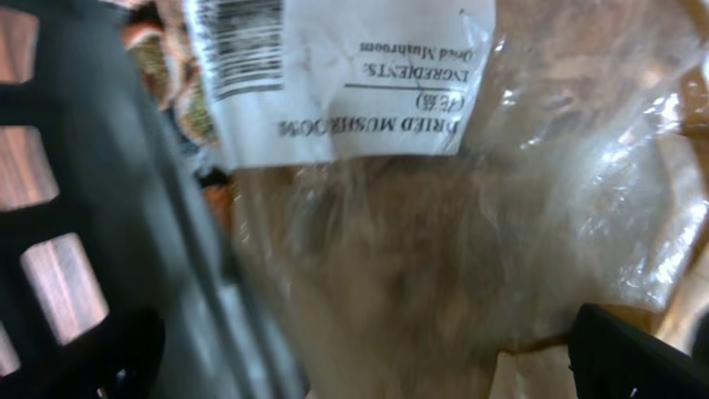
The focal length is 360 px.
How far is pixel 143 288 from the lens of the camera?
0.359ft

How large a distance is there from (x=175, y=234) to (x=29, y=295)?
37 millimetres

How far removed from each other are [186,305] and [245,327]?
0.020 metres

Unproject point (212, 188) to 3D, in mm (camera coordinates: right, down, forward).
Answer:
(-43, -4, 108)

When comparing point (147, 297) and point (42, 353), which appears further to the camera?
point (147, 297)

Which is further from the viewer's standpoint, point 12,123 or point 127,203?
point 127,203

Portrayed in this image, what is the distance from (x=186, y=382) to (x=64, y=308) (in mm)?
45

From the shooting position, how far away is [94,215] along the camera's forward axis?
0.333 feet

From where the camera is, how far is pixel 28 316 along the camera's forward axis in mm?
83

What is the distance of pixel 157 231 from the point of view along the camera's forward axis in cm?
11.1

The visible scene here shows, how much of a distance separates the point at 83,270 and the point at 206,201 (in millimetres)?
36

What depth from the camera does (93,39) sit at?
3.70 inches

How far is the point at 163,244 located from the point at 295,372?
2.36 inches

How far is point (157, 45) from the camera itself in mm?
99

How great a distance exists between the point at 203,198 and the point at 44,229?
0.125ft

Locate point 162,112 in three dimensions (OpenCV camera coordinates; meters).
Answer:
(-0.057, -0.026, 0.104)

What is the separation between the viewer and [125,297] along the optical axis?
0.347 ft

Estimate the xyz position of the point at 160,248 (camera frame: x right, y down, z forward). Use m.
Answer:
(-0.061, 0.015, 0.112)

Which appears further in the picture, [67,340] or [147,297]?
[147,297]

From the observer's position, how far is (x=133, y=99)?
0.103 m

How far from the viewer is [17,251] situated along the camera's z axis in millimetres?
83
